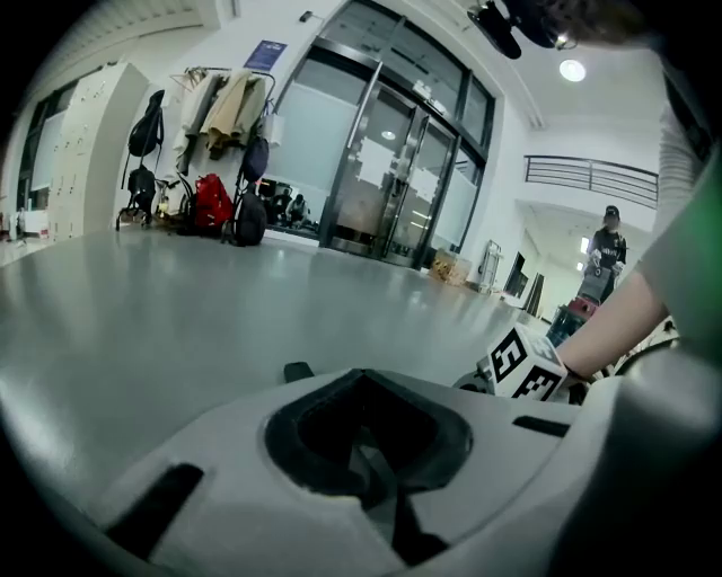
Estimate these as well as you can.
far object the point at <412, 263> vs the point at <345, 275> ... point at <412, 263>
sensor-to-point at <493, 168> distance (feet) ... 7.9
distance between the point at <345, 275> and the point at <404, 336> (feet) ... 2.2
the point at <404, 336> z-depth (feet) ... 1.9
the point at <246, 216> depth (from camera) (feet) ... 3.5
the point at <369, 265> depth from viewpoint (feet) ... 6.1
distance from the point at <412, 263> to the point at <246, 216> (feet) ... 7.9
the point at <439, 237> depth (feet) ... 9.3
